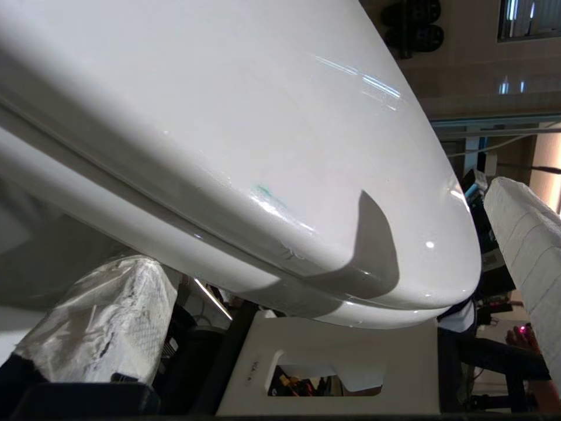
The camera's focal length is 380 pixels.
Tell me the distance between the spot at [263, 392] and the spot at [475, 113].
A) 107.8 centimeters
B) 63.4 centimeters
Answer: A
how far between the spot at [235, 343] and the spot at [180, 372]
A) 13.0 centimeters
B) 7.5 centimeters
Answer: A
Compute the depth of the spot at [263, 392] in camera coordinates.
A) 44.6 centimeters
B) 29.4 centimeters
Answer: A
Is it more than 20 centimeters from the camera to the spot at [523, 381]?
A) No
B) Yes
Answer: B
How much distance separates the camera from the spot at [311, 372]?
A) 31.1 centimeters
B) 20.0 centimeters
C) 48.3 centimeters
D) 12.9 centimeters
Answer: C
